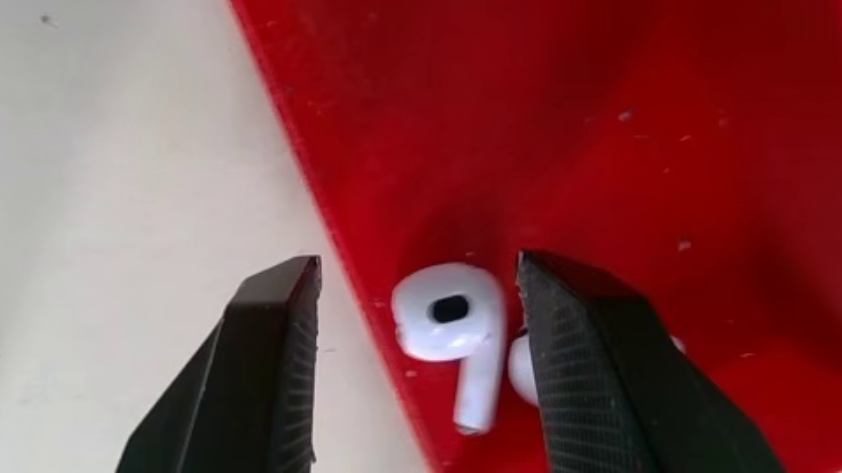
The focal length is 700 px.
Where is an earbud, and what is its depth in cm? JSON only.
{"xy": [449, 306], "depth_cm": 11.2}
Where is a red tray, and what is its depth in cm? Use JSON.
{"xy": [609, 74], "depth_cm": 11.7}
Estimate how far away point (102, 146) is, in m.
0.116
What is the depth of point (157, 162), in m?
0.117
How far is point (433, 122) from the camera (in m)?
0.116
